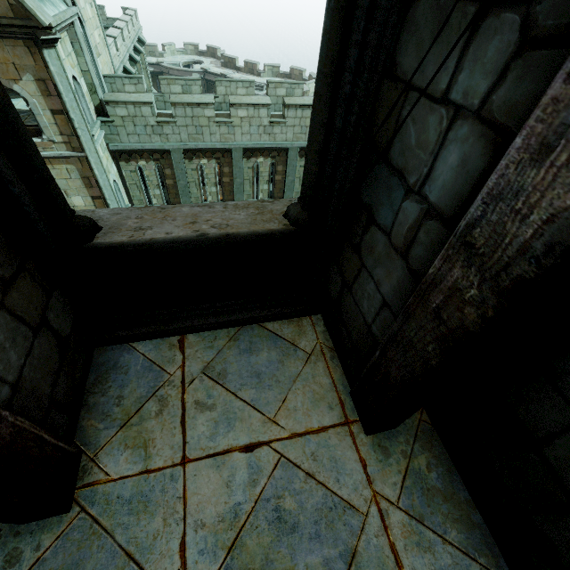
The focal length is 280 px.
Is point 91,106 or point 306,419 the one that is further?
point 91,106

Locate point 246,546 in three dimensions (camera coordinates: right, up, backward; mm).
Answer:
(-229, -1544, -1684)

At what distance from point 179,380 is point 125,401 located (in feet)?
1.32

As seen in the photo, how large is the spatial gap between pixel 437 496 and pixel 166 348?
2.30 metres

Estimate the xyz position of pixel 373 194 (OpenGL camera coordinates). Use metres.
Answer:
(0.53, 0.54, -1.70)

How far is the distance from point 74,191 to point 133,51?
17.8 meters

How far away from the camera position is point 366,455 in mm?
2055

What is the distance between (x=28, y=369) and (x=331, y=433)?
198 centimetres

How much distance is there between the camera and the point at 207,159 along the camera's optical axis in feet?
52.3

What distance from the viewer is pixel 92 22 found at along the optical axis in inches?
560

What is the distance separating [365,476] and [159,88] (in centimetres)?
5451

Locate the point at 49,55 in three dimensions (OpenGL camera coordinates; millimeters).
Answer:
(-7956, 7745, -9625)

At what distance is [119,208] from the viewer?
94.2 inches

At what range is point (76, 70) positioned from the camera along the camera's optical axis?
457 inches

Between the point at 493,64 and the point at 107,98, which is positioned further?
the point at 107,98

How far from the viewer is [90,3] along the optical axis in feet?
47.1

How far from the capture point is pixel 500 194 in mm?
930

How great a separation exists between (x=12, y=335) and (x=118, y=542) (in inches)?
52.1

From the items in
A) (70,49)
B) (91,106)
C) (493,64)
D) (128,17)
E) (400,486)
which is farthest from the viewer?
(128,17)

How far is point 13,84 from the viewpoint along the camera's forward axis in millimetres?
9984

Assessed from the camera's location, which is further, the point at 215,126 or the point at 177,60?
the point at 177,60

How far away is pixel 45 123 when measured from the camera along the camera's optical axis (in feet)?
36.1

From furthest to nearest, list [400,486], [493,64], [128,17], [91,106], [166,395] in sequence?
[128,17] → [91,106] → [166,395] → [400,486] → [493,64]
